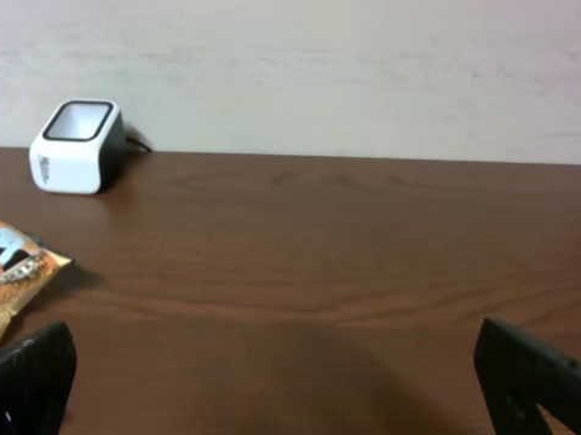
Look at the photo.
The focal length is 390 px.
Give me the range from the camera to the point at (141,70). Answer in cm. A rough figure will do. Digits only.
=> 53
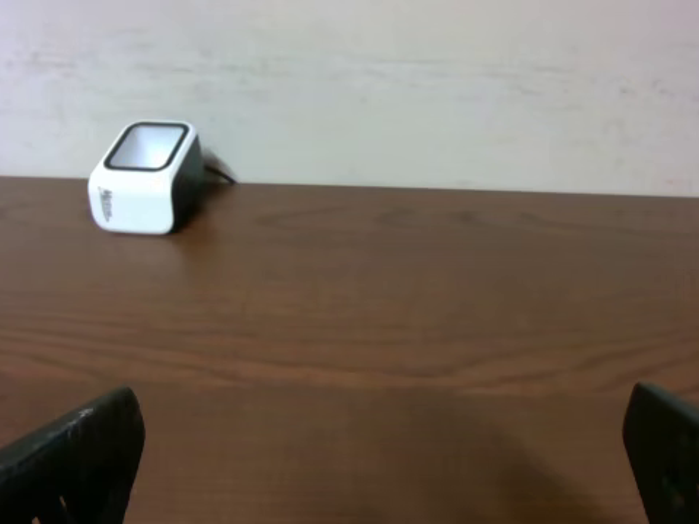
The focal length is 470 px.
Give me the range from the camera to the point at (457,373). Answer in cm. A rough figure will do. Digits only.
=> 32
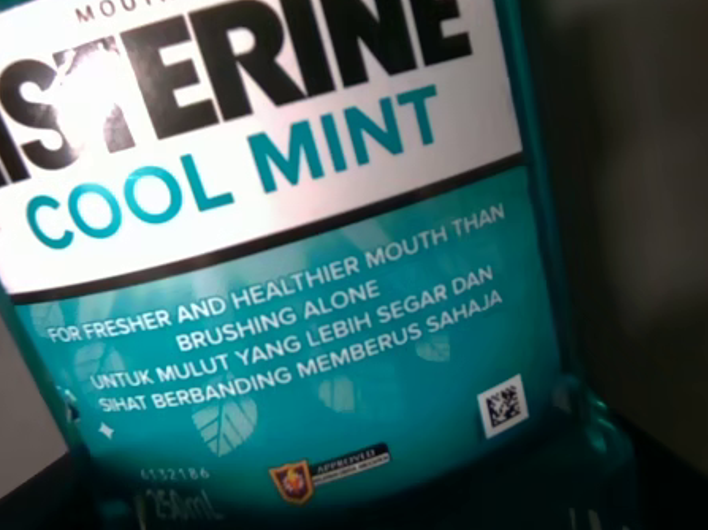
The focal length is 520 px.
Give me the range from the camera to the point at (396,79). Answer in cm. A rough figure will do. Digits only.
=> 6
